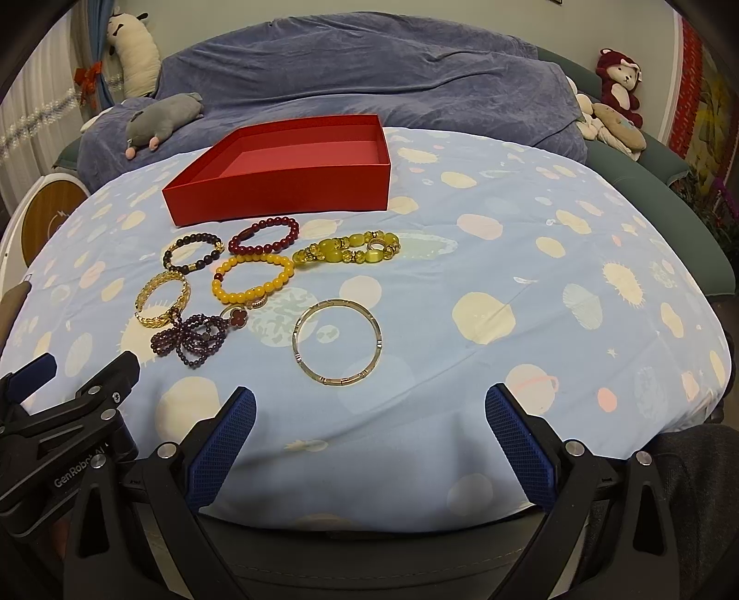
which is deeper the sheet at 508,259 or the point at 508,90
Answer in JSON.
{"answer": "point at 508,90"}
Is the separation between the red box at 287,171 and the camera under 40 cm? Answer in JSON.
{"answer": true}
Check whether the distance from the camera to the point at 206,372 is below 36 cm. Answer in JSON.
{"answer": true}
